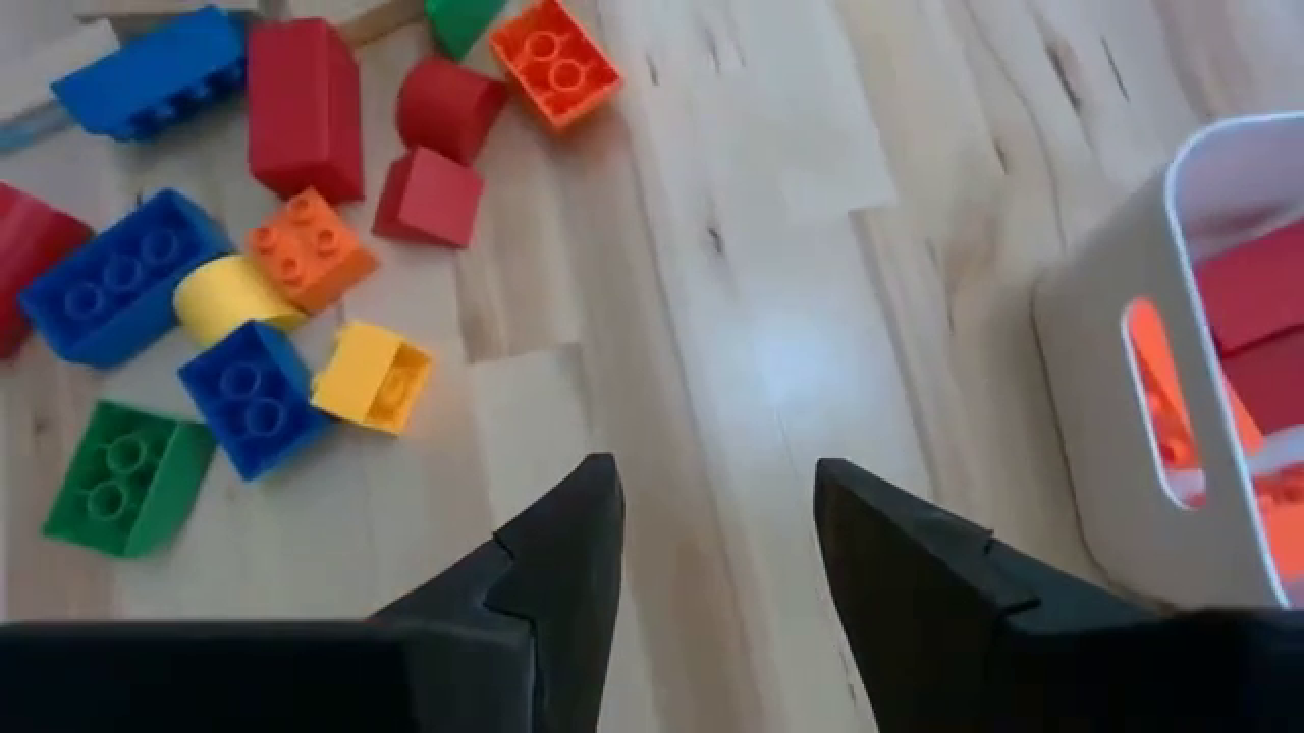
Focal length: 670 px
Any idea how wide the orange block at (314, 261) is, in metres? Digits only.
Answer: 0.031
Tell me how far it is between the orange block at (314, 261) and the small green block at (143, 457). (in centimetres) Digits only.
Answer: 8.6
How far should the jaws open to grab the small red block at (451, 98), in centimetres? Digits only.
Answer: 3.5
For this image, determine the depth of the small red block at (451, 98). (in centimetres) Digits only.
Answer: 24.9
